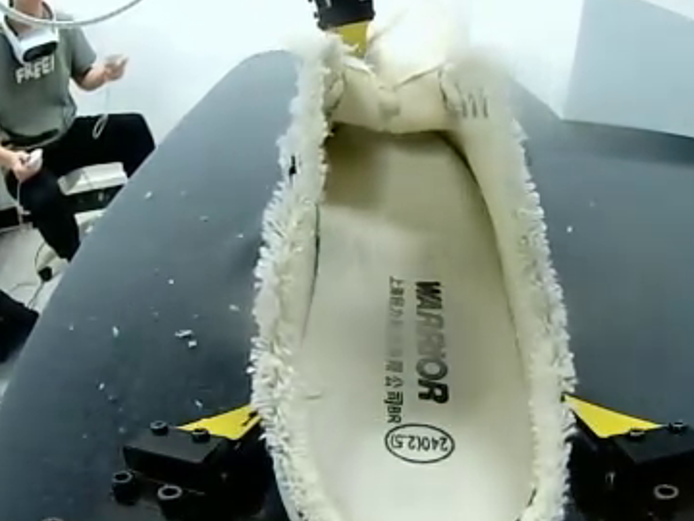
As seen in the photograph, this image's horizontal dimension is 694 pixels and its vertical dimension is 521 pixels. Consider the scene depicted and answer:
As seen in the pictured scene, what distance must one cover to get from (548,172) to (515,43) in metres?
0.29

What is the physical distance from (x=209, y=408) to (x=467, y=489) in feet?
0.30

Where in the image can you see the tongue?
(382, 76)

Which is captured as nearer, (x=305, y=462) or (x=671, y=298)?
(x=305, y=462)

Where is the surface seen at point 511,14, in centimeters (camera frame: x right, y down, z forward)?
(19.9, -32.4, 42.5)

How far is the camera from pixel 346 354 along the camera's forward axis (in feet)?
0.40

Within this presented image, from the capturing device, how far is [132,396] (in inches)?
5.30

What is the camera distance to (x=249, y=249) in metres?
0.20

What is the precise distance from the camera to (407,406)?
10.6 centimetres

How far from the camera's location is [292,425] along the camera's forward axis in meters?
0.09

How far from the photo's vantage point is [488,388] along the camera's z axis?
10.7 cm

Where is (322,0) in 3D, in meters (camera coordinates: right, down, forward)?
(-0.017, -0.127, 0.171)

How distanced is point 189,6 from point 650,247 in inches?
64.21

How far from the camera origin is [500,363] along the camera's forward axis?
11.3cm

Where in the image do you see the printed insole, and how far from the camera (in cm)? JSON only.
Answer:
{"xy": [421, 365], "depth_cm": 11.6}

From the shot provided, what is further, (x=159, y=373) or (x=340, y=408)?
(x=159, y=373)

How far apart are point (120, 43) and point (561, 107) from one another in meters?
1.71

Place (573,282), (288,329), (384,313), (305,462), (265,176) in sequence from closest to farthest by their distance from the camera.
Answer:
(305,462) < (288,329) < (384,313) < (573,282) < (265,176)

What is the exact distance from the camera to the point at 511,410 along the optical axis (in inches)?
3.94
